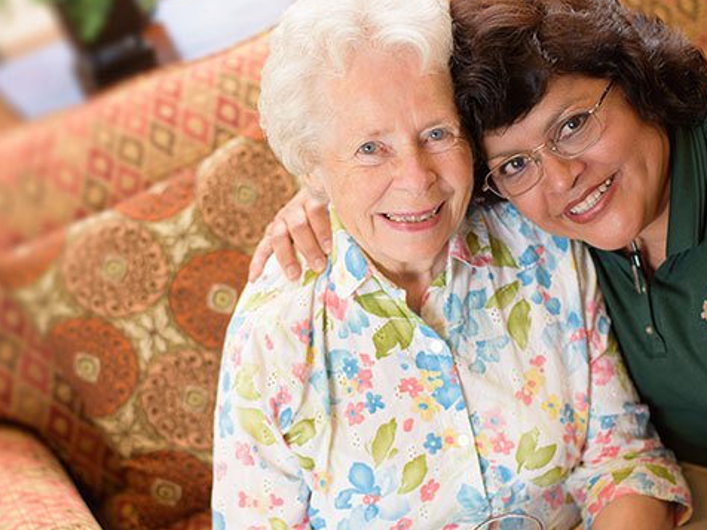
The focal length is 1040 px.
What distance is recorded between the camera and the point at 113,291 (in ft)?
4.93

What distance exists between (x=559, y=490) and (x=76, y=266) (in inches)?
29.6

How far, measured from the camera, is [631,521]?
1.27m

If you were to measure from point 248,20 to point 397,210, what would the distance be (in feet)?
2.29

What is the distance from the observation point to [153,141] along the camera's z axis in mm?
1653

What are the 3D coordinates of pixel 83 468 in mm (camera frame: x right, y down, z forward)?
(-425, 320, 1620)

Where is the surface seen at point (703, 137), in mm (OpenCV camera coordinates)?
(412, -150, 1244)

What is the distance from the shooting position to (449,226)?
49.0 inches

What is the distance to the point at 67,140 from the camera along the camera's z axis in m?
1.68

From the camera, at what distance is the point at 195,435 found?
152cm

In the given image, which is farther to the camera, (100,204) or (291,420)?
(100,204)

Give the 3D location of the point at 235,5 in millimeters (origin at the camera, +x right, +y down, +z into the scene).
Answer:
(-211, -462, 1862)

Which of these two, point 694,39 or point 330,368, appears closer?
point 330,368

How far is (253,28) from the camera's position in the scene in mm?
1737

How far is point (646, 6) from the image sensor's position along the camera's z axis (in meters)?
1.57

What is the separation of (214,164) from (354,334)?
0.41 m

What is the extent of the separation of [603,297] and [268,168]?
511 millimetres

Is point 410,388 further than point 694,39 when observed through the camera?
No

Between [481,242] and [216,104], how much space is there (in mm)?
534

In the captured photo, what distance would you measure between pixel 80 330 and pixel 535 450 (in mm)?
673

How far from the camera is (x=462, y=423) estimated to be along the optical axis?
1.29m
